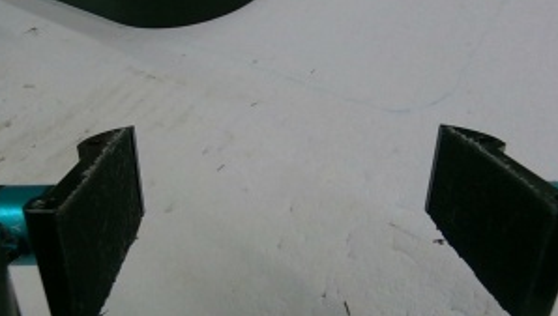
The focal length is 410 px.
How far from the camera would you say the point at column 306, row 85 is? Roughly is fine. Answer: 24 centimeters.
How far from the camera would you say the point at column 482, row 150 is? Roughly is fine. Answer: 9 centimeters.
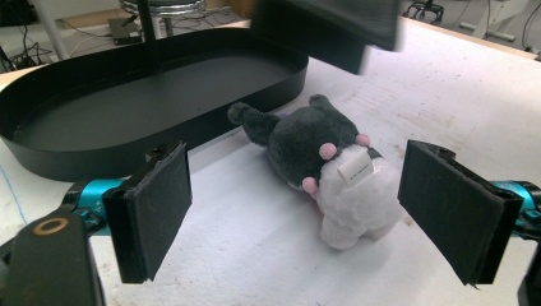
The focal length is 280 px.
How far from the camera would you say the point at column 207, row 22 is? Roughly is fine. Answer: 204 centimeters.
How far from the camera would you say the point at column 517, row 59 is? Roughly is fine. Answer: 45 centimeters.
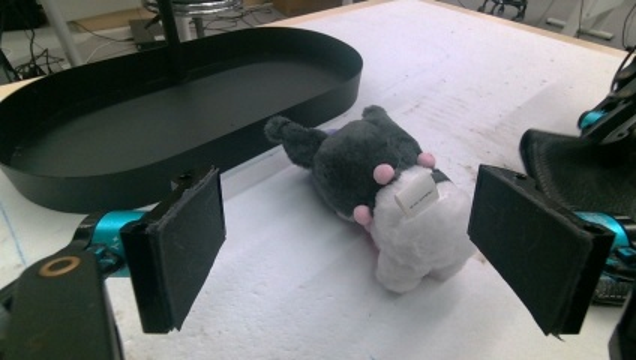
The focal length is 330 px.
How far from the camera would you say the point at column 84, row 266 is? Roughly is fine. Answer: 6 centimeters.
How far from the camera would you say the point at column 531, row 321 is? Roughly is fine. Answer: 16 centimeters.
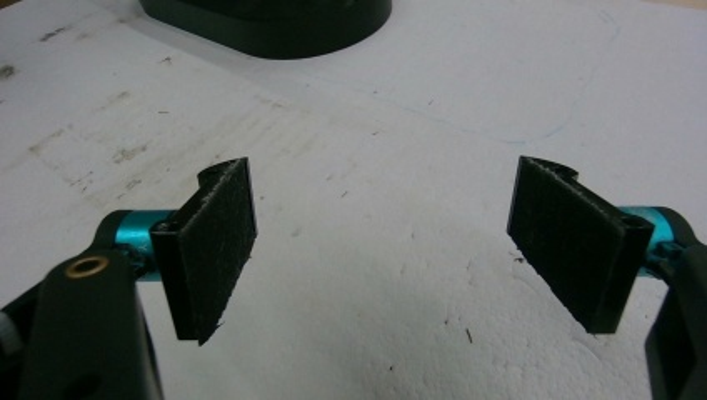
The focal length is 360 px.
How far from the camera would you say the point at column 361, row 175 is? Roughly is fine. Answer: 19 centimeters.
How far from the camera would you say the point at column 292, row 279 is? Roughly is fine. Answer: 16 centimeters.
